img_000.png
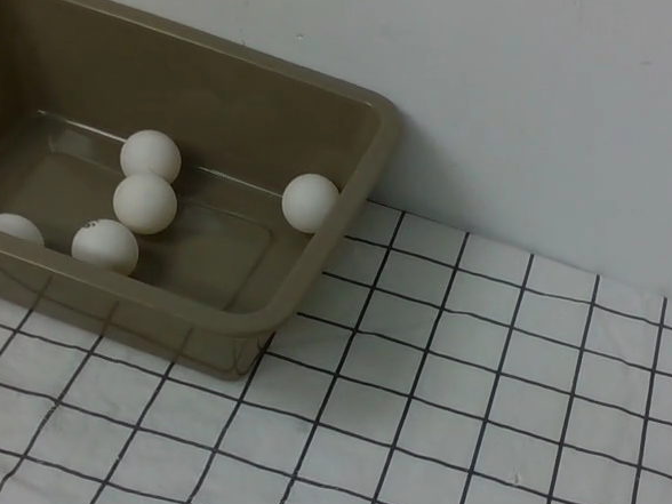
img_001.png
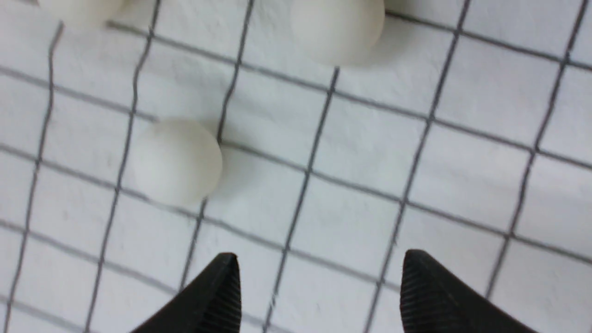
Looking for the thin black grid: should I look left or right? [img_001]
right
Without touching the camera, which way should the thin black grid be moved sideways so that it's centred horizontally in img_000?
left
